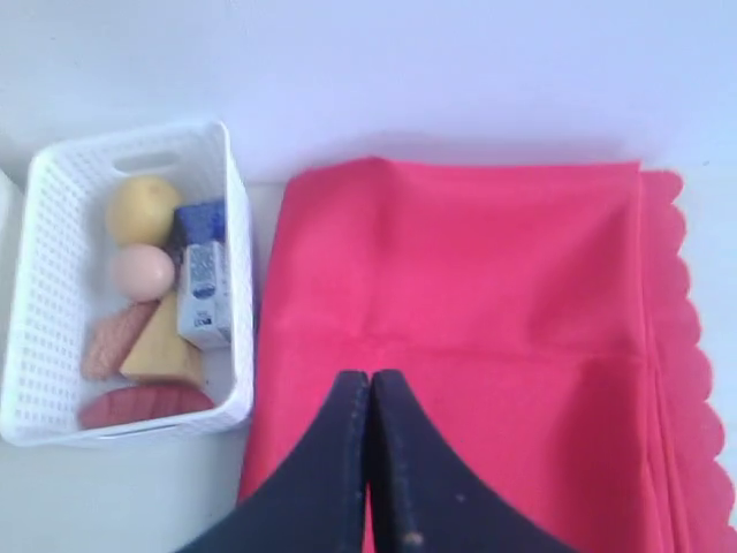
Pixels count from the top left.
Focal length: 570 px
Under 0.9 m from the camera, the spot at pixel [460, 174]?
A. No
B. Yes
B
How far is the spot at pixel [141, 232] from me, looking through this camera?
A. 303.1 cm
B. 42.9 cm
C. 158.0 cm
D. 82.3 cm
B
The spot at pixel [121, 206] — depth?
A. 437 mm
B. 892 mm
A
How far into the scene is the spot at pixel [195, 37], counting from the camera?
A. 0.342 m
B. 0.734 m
A
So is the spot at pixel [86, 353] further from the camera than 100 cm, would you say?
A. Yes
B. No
B
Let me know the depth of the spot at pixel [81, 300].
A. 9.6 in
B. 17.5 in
B
